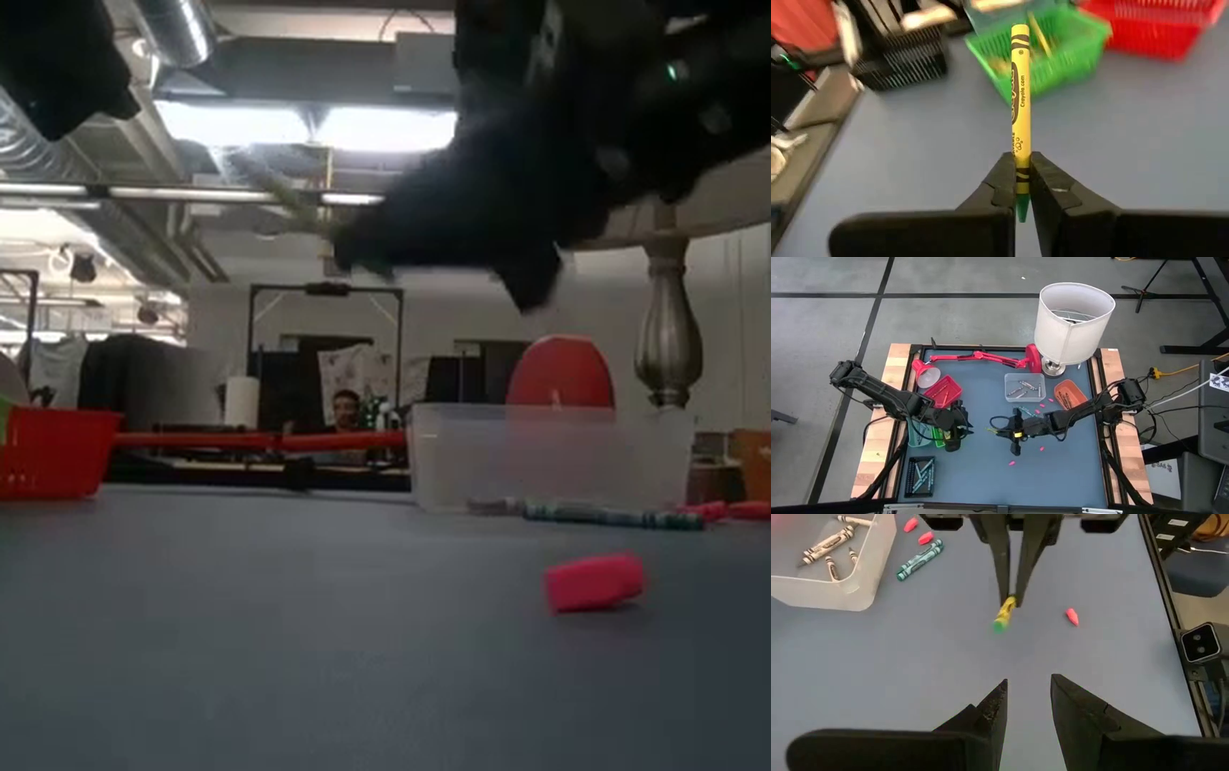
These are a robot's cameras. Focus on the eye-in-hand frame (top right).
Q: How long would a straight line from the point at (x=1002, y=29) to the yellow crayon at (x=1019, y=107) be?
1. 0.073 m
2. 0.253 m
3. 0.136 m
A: 2.
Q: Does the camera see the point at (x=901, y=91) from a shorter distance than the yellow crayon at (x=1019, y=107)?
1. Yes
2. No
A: 2.
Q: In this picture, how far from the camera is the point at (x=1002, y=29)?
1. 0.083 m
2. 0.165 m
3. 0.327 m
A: 3.
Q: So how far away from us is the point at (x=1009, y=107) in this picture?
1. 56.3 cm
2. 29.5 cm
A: 2.
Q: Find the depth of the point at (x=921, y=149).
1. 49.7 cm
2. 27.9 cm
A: 2.
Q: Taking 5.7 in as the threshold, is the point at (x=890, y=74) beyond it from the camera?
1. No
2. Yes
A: 2.
